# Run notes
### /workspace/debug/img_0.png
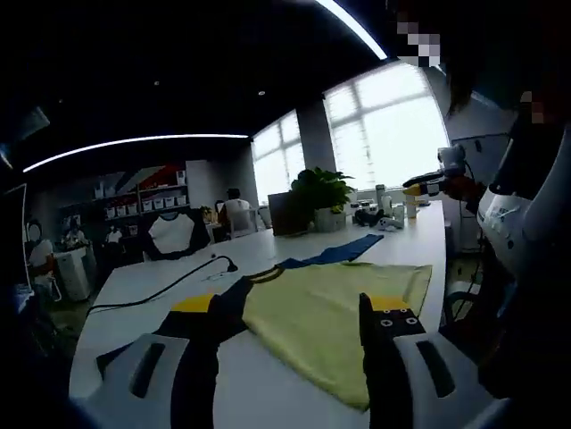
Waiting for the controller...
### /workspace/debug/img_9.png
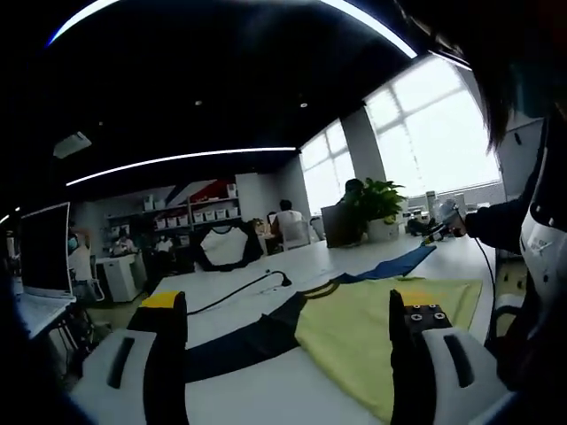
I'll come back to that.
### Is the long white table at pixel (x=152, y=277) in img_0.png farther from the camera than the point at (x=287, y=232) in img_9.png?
No.

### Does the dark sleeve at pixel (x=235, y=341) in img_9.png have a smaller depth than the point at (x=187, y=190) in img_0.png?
Yes.

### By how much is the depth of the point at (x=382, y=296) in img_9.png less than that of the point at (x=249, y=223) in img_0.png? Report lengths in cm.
257.5

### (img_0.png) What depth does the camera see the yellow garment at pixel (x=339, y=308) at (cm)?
30.3

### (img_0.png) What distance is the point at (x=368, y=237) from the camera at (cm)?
74.8

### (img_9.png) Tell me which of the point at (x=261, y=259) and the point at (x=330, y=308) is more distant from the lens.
point at (x=261, y=259)

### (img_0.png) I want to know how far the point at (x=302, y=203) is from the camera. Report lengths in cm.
111.1

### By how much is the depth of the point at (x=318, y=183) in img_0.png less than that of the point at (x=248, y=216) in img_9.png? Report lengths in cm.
414.9

